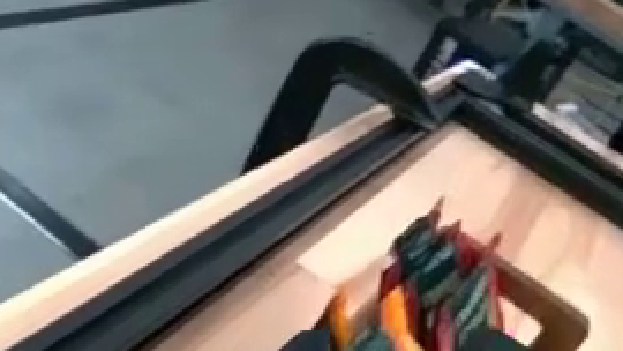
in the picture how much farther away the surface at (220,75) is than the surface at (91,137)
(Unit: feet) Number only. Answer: 2.2
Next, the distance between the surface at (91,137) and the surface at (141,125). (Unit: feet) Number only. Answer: 0.6
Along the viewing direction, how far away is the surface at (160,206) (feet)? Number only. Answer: 5.9
